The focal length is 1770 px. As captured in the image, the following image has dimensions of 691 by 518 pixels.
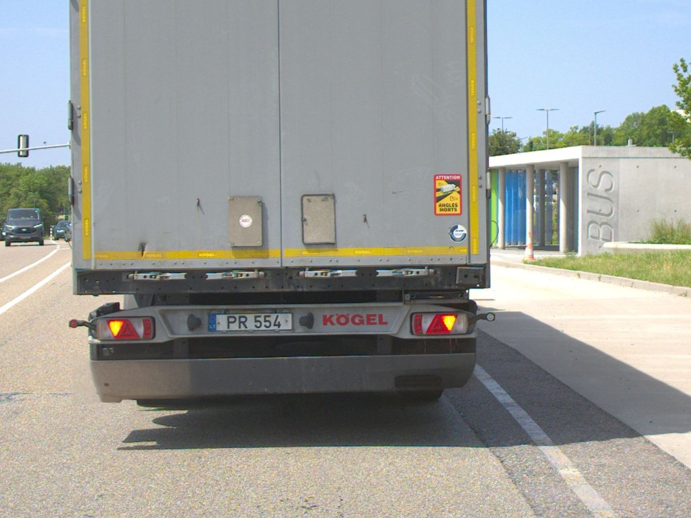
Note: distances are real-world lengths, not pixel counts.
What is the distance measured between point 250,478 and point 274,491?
0.28 metres

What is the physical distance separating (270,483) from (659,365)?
308 inches

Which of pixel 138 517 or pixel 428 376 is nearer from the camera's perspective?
pixel 138 517

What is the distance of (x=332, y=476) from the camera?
997 centimetres

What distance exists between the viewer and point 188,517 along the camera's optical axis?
878 centimetres

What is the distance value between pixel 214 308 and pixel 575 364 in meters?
5.17

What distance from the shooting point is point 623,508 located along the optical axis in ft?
29.4

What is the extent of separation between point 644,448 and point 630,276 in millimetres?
24005

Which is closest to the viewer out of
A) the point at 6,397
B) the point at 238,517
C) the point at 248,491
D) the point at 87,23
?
the point at 238,517

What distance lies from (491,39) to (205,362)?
2.83 metres

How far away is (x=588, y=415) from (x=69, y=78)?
4660mm

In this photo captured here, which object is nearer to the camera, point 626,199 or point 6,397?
point 6,397

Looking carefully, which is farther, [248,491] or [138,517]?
[248,491]

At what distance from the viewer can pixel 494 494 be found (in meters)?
9.50

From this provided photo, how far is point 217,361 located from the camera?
37.7ft

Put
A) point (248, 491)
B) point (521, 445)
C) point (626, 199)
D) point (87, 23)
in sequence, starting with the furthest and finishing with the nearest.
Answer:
point (626, 199)
point (521, 445)
point (87, 23)
point (248, 491)

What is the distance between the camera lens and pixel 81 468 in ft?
33.9

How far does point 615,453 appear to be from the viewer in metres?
10.9

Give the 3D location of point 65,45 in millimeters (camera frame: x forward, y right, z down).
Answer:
(10407, -1642, -1245)

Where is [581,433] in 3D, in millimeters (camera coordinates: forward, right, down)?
(11752, 1567, 1155)

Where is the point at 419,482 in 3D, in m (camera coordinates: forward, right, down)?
(9.86, 0.41, 1.23)

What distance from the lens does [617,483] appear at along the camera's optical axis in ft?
32.0

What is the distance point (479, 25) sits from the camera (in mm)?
10207
